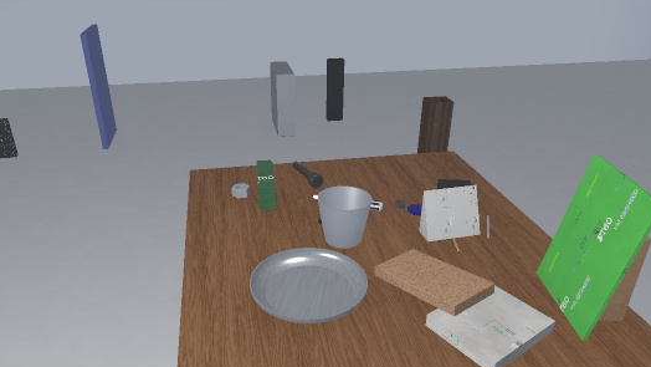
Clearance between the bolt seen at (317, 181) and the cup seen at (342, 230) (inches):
6 inches
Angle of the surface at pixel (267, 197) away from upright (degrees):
0°
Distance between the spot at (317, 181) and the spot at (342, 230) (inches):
9 inches
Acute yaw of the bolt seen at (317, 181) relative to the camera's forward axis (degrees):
30°
